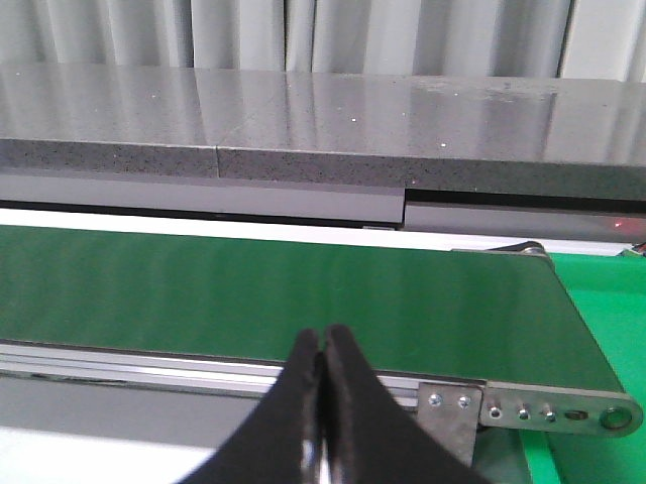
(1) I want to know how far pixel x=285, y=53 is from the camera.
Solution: Approx. 112.0cm
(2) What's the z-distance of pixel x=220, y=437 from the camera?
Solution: Approx. 32.8cm
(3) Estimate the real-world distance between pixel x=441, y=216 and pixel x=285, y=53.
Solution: Approx. 68.7cm
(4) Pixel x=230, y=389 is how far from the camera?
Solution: Approx. 28.9cm
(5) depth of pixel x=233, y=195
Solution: Approx. 60.5cm
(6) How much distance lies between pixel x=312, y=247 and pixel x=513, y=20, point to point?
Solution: Approx. 89.0cm
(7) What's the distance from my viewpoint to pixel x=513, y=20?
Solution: Approx. 105.2cm
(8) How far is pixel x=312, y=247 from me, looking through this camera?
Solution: Approx. 40.8cm
